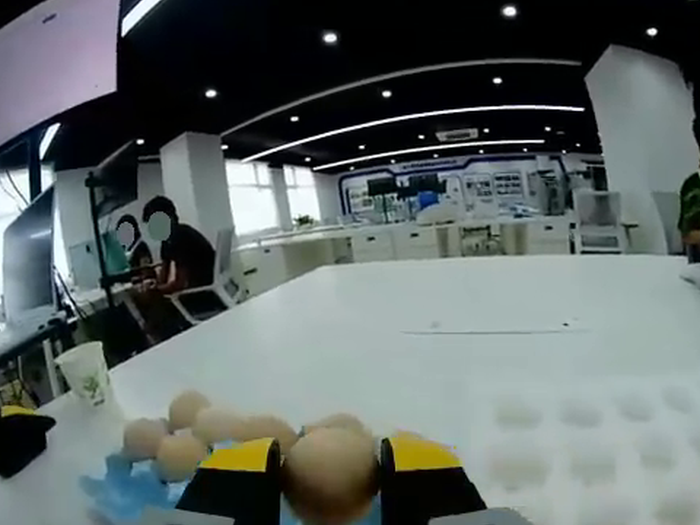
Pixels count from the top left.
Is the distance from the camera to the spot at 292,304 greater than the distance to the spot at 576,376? Yes
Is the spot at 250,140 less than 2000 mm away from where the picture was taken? No
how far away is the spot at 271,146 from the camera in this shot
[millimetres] 5561
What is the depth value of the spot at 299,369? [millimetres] 364
